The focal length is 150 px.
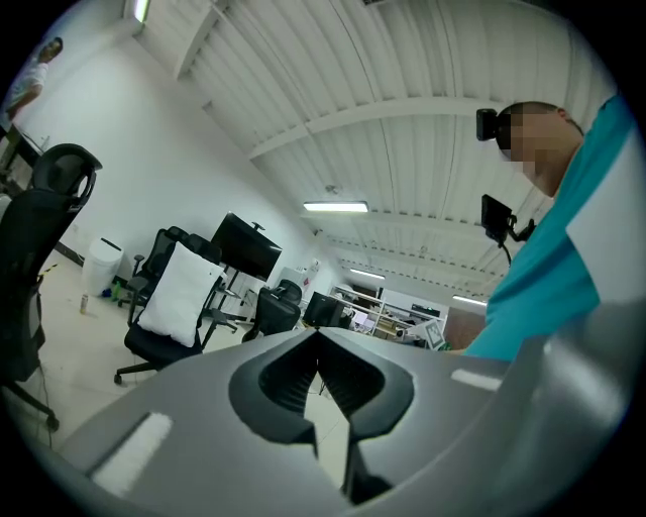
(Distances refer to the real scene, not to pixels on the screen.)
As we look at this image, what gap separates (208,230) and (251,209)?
0.86 m

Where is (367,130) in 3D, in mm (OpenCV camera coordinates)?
(509, -1390, 1356)

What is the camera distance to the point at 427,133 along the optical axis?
3.575ft

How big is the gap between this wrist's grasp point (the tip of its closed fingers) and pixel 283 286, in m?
1.33

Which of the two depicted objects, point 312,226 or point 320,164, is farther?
point 312,226

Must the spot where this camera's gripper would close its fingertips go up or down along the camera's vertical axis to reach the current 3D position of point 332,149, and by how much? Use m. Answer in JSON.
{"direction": "up", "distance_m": 1.474}

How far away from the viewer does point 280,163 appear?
2.34m

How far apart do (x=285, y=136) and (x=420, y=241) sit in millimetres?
2965

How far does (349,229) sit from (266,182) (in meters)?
2.06

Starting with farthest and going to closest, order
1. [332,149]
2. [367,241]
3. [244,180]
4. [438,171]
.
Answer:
[367,241] → [244,180] → [332,149] → [438,171]

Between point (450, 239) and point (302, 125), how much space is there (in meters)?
2.94

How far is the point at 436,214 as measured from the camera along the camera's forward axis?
1.96 m

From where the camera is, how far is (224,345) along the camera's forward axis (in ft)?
5.78

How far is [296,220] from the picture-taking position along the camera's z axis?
3567 mm

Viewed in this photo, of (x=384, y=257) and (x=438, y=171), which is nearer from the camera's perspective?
(x=438, y=171)

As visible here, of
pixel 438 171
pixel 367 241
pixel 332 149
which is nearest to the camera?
pixel 438 171

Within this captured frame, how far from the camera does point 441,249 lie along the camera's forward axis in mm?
2619

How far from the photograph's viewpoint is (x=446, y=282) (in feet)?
12.05

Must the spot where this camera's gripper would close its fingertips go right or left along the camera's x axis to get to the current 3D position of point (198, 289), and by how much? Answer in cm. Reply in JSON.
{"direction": "left", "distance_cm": 84.9}

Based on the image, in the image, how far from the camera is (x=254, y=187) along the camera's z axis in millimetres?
2504

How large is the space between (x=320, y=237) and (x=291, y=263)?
1127 millimetres

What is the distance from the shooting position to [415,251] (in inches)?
123.44

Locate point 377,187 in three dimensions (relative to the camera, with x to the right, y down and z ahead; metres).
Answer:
(0.815, -1.029, 2.059)

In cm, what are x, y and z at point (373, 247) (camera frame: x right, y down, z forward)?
(135.3, -23.7, 381.6)

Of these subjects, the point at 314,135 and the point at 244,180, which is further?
the point at 244,180

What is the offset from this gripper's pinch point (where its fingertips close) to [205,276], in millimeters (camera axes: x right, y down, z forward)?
(-831, 82, 816)

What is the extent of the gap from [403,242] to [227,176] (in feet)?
11.63
